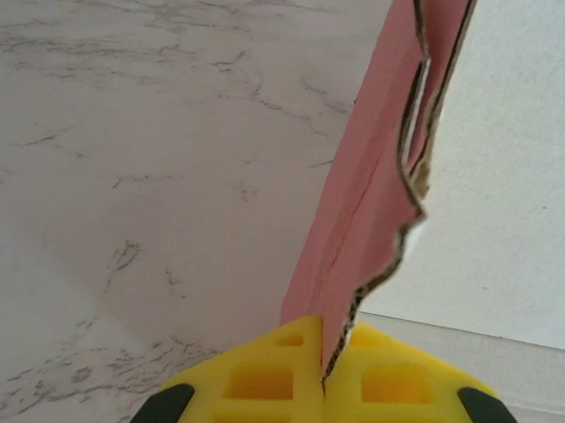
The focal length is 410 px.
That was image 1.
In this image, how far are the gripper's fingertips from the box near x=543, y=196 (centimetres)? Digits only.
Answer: 7.6
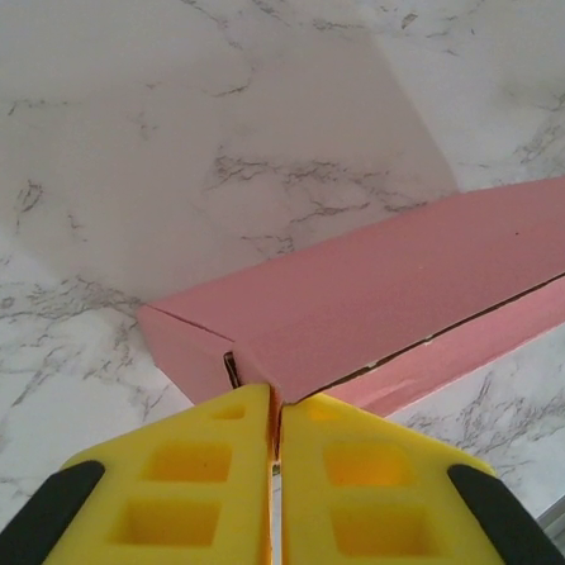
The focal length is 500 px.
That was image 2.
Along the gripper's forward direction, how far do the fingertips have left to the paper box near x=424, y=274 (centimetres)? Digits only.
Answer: 4.1
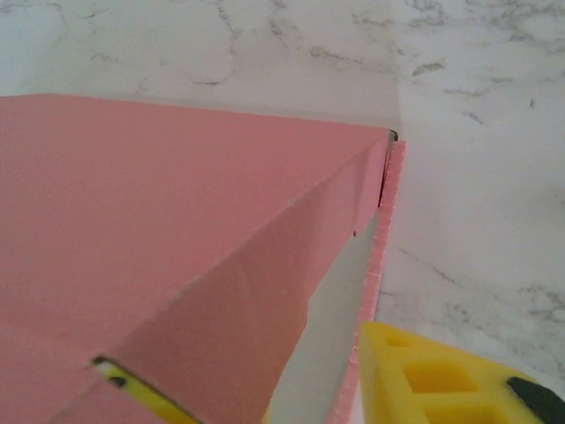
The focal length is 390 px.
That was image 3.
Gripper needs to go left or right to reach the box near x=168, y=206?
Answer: left
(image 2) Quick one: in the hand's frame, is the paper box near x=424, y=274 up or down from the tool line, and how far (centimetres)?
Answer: up: 0.7
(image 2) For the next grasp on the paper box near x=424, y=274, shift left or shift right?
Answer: right
